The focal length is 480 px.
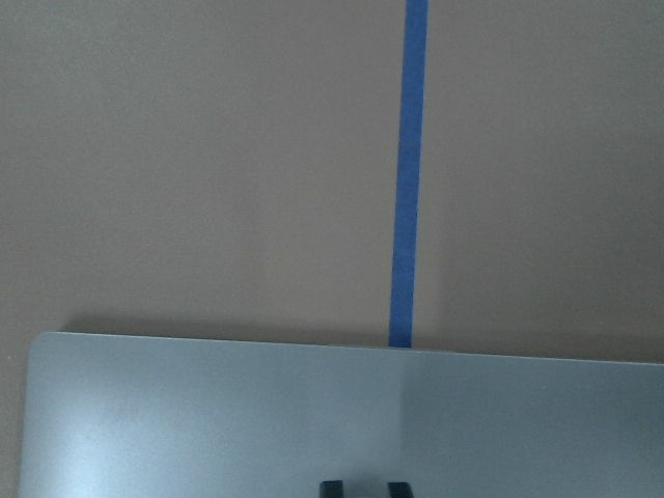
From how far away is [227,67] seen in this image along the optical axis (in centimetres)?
22.2

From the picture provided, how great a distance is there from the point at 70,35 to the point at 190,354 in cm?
15.9

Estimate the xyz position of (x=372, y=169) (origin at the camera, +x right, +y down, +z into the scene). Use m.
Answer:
(0.018, -0.037, 0.217)

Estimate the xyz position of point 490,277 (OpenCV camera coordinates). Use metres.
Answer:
(0.070, 0.012, 0.213)

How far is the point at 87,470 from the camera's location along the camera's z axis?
0.666 feet

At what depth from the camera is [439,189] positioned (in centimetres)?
21.6

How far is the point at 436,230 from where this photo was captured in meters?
0.21

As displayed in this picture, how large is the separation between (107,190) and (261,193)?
7.1cm

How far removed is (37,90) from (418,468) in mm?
241

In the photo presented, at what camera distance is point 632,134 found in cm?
21.5

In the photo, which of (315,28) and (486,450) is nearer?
(486,450)

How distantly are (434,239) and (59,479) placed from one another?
19.1cm

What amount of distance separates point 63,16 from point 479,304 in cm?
23.5

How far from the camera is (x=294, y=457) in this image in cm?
20.1

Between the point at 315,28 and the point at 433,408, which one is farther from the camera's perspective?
the point at 315,28

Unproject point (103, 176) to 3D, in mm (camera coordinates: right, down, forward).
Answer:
(-105, -34, 221)

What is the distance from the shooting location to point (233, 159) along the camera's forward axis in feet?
0.72

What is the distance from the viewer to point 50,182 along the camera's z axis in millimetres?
222

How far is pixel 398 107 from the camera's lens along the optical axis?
21.8 centimetres

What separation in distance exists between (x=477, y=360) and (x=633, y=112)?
132 millimetres
